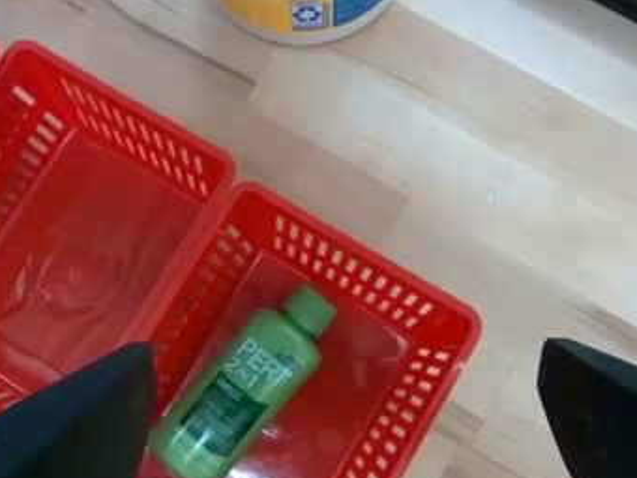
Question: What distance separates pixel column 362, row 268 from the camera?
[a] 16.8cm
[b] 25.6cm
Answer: [b]

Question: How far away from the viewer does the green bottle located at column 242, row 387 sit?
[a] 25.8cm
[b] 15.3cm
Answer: [a]

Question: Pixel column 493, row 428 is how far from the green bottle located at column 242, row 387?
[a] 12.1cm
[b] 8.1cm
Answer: [a]

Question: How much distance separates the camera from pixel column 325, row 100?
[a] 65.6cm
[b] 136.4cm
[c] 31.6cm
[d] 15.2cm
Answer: [c]

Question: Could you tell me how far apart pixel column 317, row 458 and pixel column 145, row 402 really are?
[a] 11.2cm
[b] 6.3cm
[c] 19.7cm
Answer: [c]

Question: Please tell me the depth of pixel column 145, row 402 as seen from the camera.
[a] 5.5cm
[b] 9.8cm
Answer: [b]

